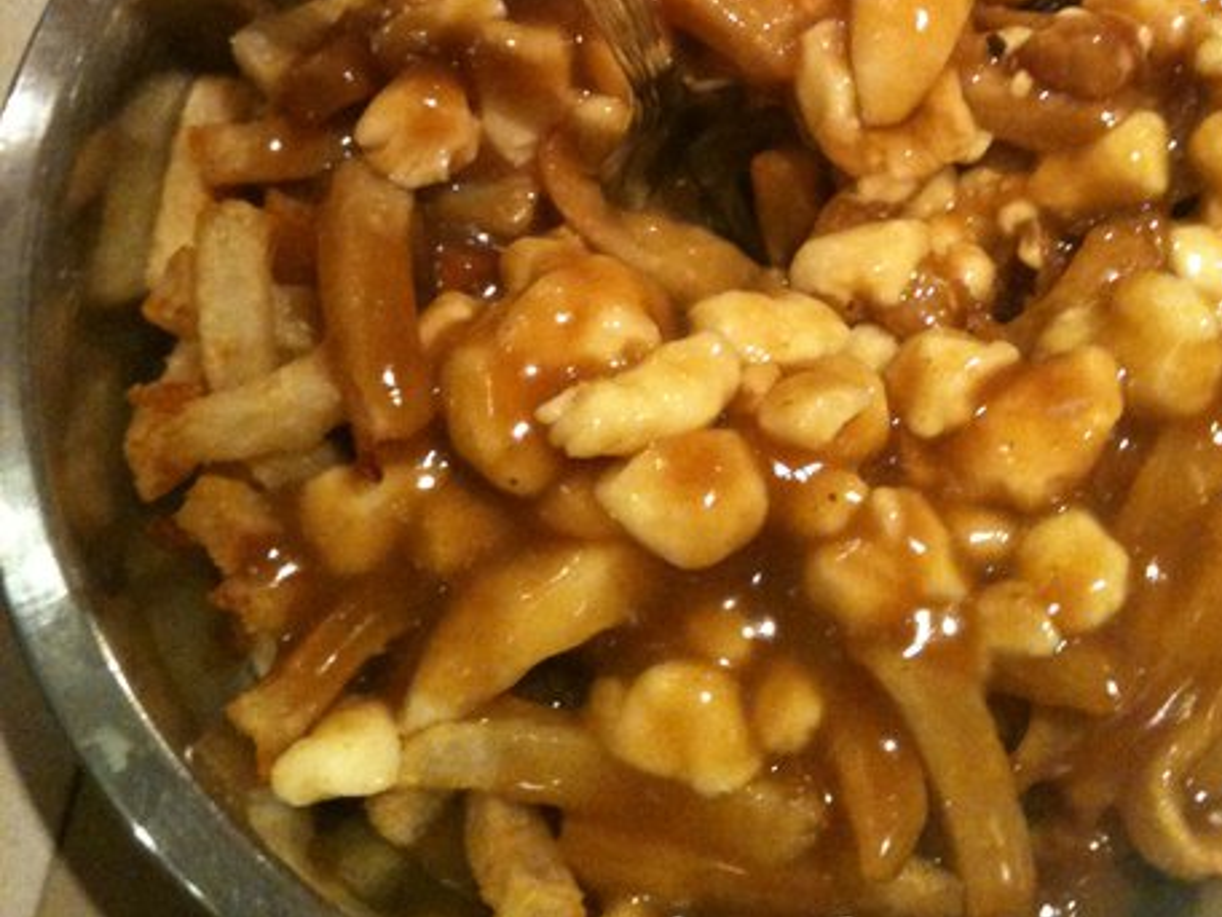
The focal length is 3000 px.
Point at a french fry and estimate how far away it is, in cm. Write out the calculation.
Location: (371, 307)
Endpoints: (355, 162), (389, 438)
Apparent size = √((389 − 355)² + (438 − 162)²) = 278 px
Actual size ≈ 4.4 cm
Depth = focal length × actual size ÷ apparent size = 3000 × 4.4 ÷ 278 = 47.5 cm
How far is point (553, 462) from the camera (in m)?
0.453
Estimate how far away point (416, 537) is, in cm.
46.3
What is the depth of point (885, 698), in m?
0.453
